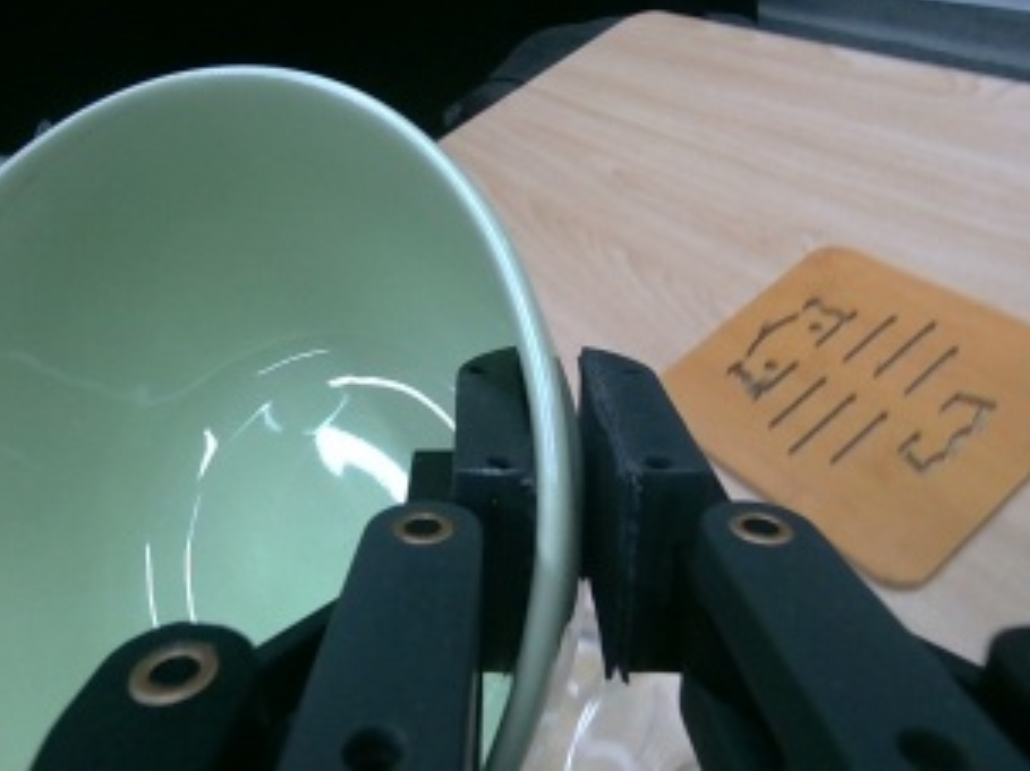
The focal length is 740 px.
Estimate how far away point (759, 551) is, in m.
0.065
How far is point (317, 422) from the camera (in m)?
0.178
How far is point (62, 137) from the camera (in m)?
0.146
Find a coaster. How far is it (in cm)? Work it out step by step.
Position in the image: (882, 399)
Edge pixels: (779, 281), (1006, 501)
Span in the image = sqrt((1006 - 779)**2 + (501 - 281)**2) = 316 px
Actual span ~ 14.4 cm
Distance from the camera = focal length * actual span / span in the image = 740 * 14.4 / 316 = 33.7 cm
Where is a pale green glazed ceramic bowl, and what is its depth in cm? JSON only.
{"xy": [141, 399], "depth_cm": 18.0}
